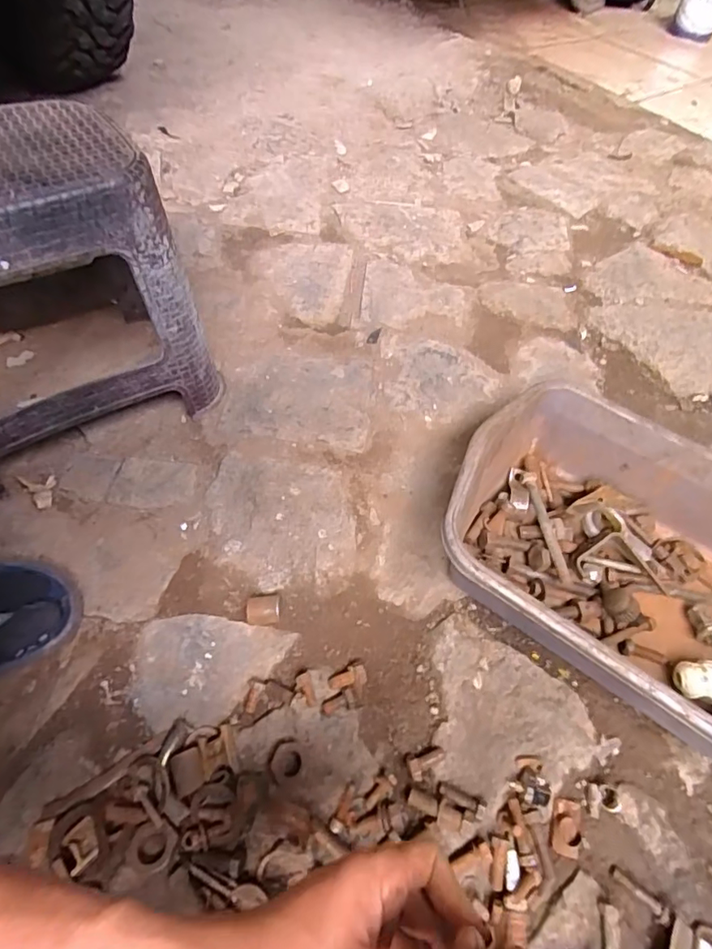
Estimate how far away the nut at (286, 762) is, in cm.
42.8
